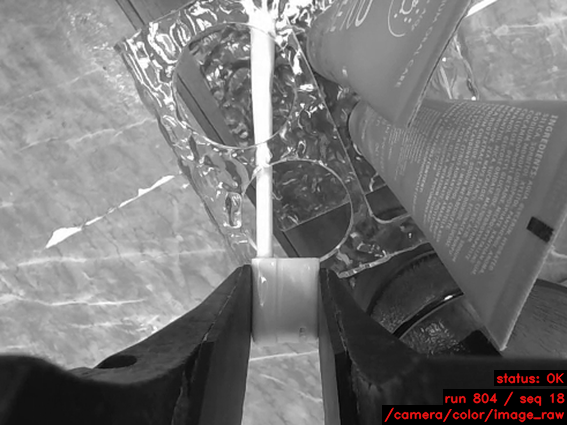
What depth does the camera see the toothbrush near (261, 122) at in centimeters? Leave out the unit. 14.6
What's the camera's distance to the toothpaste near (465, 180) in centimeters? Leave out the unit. 10.2
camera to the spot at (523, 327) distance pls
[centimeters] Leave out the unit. 16.5
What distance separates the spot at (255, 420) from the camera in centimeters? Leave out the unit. 30.5
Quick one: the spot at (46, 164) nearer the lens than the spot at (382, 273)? no
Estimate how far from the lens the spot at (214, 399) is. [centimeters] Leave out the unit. 8.2
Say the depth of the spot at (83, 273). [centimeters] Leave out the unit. 27.3
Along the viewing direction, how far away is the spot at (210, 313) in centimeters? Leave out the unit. 10.3
